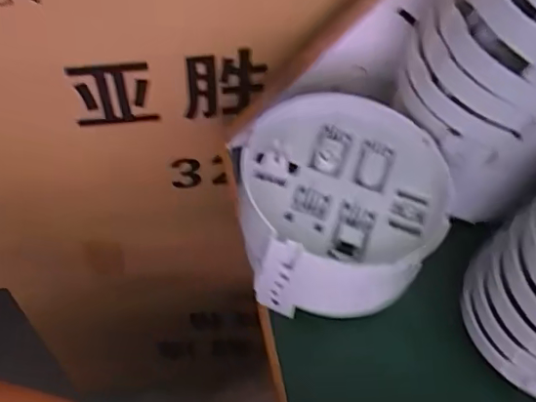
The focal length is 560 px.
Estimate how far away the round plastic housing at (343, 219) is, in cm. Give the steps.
Edges: (343, 93), (343, 318)
Real span ≈ 12.5 cm
Apparent span = 318 - 93 = 225 px
Depth = focal length × real span / apparent span = 560 × 12.5 / 225 = 31.1 cm
